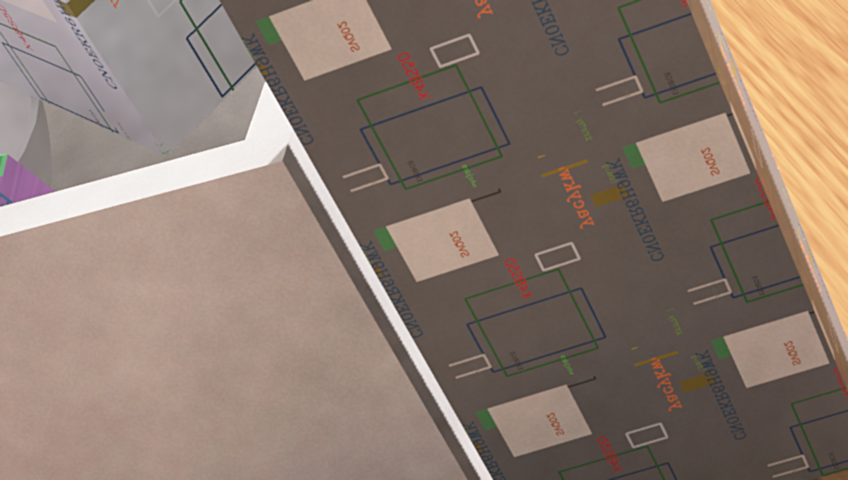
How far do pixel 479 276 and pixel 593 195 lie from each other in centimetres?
3.2

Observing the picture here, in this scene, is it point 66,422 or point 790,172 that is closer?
point 66,422

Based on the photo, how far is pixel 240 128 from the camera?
714 millimetres

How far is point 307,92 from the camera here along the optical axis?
41.6cm

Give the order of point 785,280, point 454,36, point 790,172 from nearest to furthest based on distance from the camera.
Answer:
point 454,36
point 785,280
point 790,172

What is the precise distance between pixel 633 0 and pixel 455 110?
0.143 ft

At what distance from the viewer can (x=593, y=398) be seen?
465 millimetres

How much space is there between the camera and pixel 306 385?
493mm

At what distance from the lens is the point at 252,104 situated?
2.373 ft

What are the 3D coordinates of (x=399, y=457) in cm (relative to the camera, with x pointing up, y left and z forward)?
(-5.4, 0.6, 50.4)

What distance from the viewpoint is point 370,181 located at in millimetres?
429

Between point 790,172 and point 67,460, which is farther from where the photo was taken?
point 790,172

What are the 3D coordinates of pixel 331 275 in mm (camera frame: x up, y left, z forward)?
(-8, 21, 468)

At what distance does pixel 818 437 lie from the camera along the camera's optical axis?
0.471m

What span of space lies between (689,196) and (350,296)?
3.42 inches

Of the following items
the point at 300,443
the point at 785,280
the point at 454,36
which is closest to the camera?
the point at 454,36

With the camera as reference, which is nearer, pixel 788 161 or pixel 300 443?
pixel 300 443

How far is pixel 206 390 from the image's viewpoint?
499 mm

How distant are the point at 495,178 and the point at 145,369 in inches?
4.59

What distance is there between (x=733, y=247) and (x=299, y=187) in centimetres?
9.6

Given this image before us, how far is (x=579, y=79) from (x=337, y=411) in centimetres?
12.4

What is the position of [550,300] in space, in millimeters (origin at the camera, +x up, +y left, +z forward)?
(-13, -28, 448)

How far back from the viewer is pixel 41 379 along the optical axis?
1.657ft
